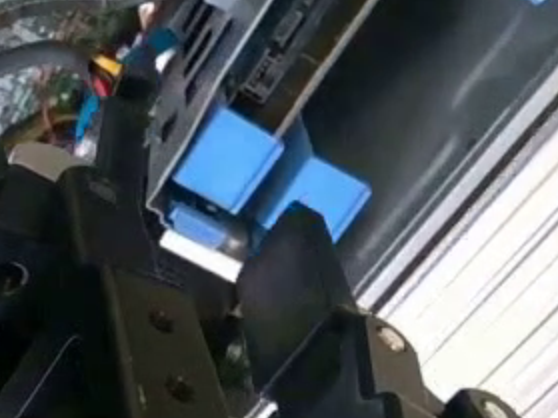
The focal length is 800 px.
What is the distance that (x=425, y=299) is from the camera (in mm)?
451

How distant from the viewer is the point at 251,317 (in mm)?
149

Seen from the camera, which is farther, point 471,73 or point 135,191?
point 471,73

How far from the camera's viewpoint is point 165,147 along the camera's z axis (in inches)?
9.51

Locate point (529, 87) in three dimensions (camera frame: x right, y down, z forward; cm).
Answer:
(6.5, -3.2, 21.8)

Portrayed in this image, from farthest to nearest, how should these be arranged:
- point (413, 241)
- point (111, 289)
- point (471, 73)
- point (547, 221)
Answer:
point (547, 221) → point (471, 73) → point (413, 241) → point (111, 289)

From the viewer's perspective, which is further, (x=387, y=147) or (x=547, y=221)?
(x=547, y=221)

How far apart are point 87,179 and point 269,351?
1.77 inches

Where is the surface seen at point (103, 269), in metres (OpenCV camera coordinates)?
(-0.021, 0.007, 0.095)

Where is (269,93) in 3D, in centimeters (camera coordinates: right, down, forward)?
(-0.3, -3.2, 22.1)

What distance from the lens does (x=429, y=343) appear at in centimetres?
46.7

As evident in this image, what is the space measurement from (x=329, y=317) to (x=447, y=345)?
0.356 m

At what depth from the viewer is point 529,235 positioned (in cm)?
43.7

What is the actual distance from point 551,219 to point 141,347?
0.383 m

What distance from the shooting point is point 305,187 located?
0.232 metres

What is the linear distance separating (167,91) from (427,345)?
25.8 cm

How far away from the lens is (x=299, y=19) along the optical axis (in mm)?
210

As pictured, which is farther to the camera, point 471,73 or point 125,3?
point 471,73

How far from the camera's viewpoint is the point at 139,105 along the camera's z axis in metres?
0.148

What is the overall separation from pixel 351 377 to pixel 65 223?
1.84 inches

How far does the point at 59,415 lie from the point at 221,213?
6.11 inches

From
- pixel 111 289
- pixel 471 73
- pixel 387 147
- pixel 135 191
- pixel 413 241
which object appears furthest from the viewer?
pixel 387 147

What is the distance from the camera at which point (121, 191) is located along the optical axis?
11.7 centimetres
